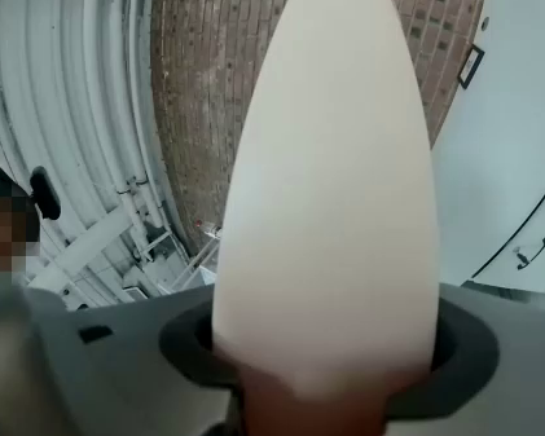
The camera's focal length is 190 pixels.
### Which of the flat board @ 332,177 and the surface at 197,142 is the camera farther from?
The surface at 197,142, it's more distant.

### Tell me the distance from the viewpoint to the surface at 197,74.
I'd estimate 97.3cm.

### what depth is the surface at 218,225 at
Around 177.1cm.

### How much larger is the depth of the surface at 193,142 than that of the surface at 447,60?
Close to 90.8cm.

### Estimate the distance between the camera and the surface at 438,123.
Roughly 56.7cm.

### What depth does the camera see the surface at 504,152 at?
The depth is 23.4cm.

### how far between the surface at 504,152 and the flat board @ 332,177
About 54.6cm.

